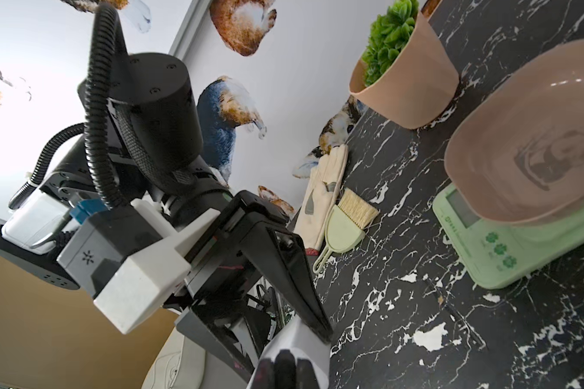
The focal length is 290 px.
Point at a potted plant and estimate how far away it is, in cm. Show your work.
Pixel: (404, 78)
Endpoints: (372, 24), (426, 123)
Size in the image = √((426 - 372)² + (123 - 24)²) = 113 px
Physical size ≈ 16.6 cm
Distance from the camera = focal length · physical size / size in the image = 290 · 16.6 / 113 = 42.6 cm
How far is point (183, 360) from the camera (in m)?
0.78
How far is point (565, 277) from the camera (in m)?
0.24
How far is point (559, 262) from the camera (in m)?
0.25
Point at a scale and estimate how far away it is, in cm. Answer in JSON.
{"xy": [503, 250], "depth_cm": 27.4}
